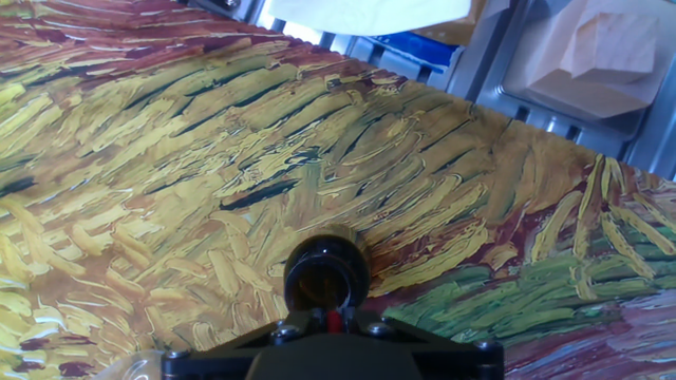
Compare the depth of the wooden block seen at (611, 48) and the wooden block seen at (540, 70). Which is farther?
the wooden block seen at (540, 70)
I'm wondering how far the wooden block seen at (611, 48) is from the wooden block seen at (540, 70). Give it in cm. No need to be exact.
~7 cm
